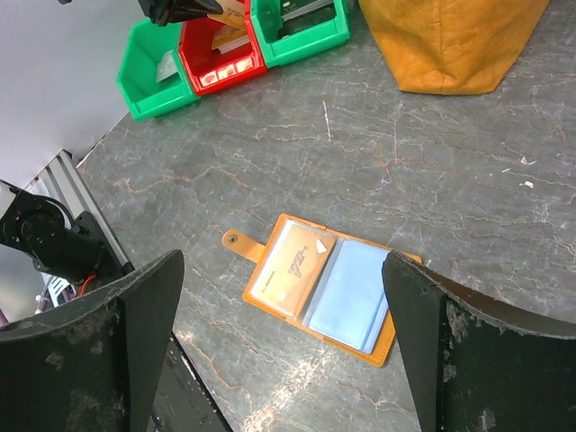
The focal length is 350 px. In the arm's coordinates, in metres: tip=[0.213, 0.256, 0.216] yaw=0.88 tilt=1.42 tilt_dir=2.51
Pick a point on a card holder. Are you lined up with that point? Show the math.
Card holder: pixel (373, 346)
Spot straight below the gripper: (370, 339)
Offset right in the image ≈ 0.002 m
Offset up in the image ≈ -0.005 m
Image right, in the arm's axes = (cos(yaw), sin(yaw)) = (cos(0.88), sin(0.88)) = (0.637, 0.771)
Image up, in the arm's axes = (-sin(yaw), cos(yaw)) = (-0.771, 0.637)
Move = offset right × image right + offset up × image up = 0.002 × (0.637, 0.771) + (-0.005) × (-0.771, 0.637) = (0.005, -0.002) m
New position = tip + move = (0.213, 0.256) + (0.005, -0.002) = (0.218, 0.254) m
Distance to move = √(0.005² + (-0.002)²) = 0.005 m
Lined up (within 0.02 m)? 0.005 < 0.02, so yes
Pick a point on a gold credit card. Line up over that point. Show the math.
Gold credit card: pixel (294, 263)
Spot straight below the gripper: (370, 339)
Offset right in the image ≈ -0.067 m
Offset up in the image ≈ 0.082 m
Image right, in the arm's axes = (cos(yaw), sin(yaw)) = (cos(0.88), sin(0.88)) = (0.637, 0.771)
Image up, in the arm's axes = (-sin(yaw), cos(yaw)) = (-0.771, 0.637)
Move = offset right × image right + offset up × image up = -0.067 × (0.637, 0.771) + 0.082 × (-0.771, 0.637) = (-0.106, 0.001) m
New position = tip + move = (0.213, 0.256) + (-0.106, 0.001) = (0.107, 0.257) m
Distance to move = √((-0.106)² + 0.001²) = 0.106 m
Lined up to begin with (within 0.02 m)? 0.106 ≥ 0.02, so no
